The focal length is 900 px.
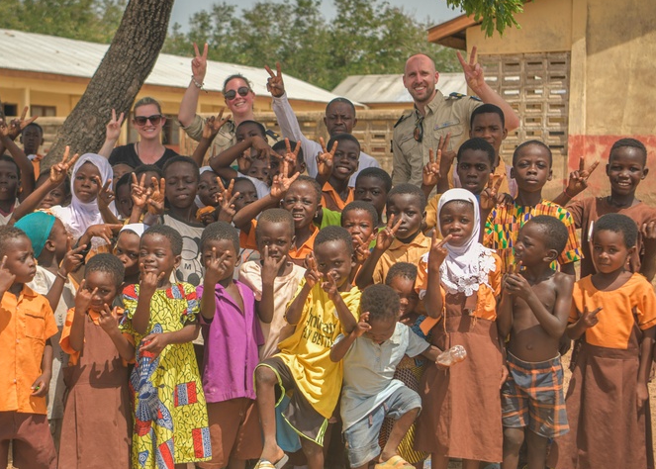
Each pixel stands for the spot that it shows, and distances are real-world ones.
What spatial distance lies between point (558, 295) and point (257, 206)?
161 centimetres

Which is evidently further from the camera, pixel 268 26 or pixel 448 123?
pixel 268 26

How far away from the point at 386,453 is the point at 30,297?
177 centimetres

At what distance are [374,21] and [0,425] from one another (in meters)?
35.1

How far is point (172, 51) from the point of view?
45.1 meters

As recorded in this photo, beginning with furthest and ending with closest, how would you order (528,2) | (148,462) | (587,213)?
1. (528,2)
2. (587,213)
3. (148,462)

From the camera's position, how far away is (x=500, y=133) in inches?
209

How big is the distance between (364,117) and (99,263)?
9.19 meters

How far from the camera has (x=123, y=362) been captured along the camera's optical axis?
3999mm

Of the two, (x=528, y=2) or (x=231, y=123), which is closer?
(x=231, y=123)

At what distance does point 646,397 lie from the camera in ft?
13.9

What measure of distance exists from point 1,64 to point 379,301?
55.3 feet

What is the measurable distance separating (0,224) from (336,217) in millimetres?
1958

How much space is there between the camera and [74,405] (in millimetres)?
3910

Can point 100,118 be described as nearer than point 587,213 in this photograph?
No

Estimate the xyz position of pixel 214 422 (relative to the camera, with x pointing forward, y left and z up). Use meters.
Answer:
(4.15, 0.53, -0.88)

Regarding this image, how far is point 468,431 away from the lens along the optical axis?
13.8 feet

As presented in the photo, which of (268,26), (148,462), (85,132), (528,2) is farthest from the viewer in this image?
(268,26)

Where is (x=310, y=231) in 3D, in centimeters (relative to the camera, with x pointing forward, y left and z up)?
(474, 9, 2)

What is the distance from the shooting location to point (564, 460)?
4327 millimetres

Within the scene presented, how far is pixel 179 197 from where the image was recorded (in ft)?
15.9

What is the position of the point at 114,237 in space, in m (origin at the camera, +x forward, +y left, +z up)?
(4.83, 1.16, -0.02)

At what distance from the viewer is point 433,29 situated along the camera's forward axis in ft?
43.4
